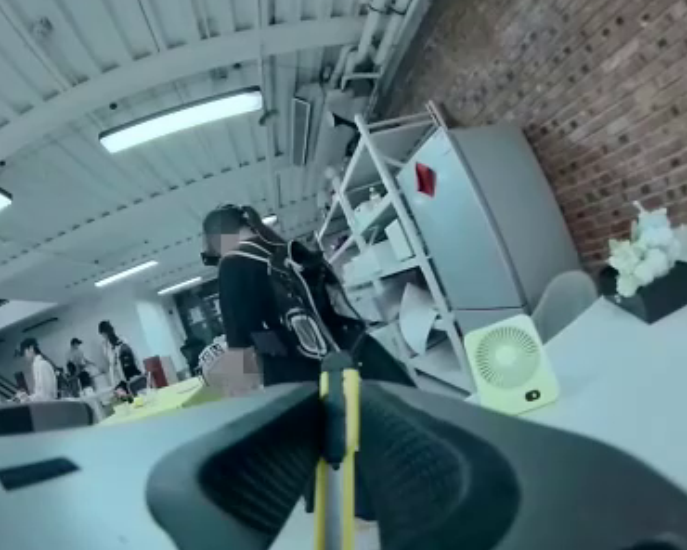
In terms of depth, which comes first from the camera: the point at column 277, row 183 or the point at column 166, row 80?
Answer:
the point at column 166, row 80
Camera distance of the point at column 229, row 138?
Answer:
2.65 m
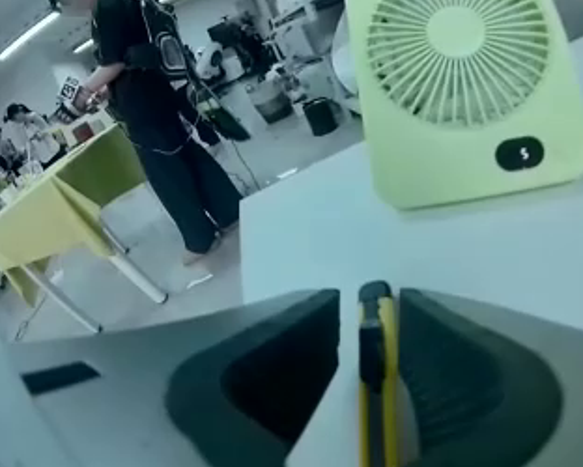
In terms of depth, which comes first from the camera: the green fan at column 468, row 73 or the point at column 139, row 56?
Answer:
the green fan at column 468, row 73
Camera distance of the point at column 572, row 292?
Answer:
0.08 m
